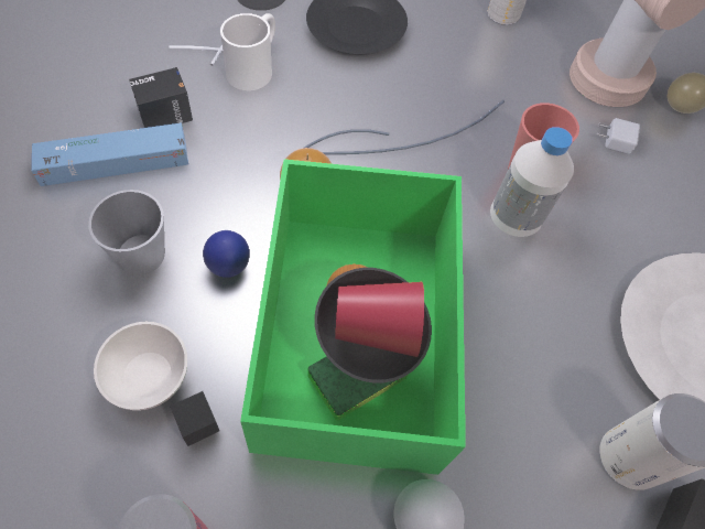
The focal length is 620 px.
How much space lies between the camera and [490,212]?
83.1 cm

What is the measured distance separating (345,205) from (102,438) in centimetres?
38.0

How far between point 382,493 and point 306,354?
0.170m

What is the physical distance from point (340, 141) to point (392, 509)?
19.17 inches

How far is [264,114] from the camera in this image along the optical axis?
88.9cm

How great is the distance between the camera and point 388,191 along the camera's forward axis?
728mm

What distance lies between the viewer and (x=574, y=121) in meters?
0.798

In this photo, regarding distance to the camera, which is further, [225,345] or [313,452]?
[225,345]

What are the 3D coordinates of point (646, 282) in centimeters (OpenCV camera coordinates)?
(35.4, 2.2, 78.1)

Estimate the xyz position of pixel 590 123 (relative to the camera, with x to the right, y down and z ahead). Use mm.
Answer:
(343, -203, 924)

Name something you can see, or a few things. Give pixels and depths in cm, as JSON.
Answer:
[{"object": "ball", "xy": [690, 93], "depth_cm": 90.4}, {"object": "cup", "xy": [130, 229], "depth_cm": 75.6}, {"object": "mug", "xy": [248, 60], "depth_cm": 86.0}, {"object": "box", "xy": [161, 98], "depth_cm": 81.5}]

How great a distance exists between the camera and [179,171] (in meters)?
0.827

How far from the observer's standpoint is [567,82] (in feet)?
3.162

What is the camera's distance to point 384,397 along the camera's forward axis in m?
0.692

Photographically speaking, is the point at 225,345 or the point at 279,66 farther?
the point at 279,66

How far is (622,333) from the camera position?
0.742 metres

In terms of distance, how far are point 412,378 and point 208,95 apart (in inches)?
19.92
